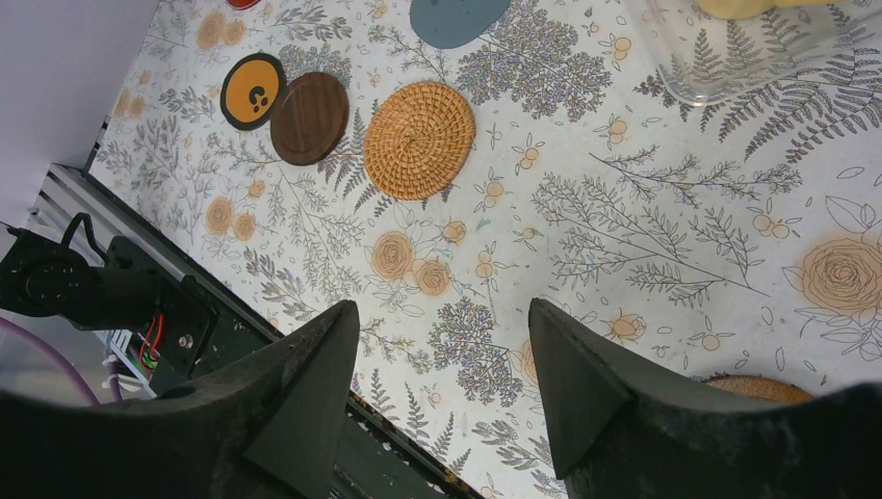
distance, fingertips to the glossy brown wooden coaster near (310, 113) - 0.330 metres
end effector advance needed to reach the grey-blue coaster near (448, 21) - 0.305 metres
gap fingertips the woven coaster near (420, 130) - 0.245 metres
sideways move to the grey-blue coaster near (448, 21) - right 0.003 metres
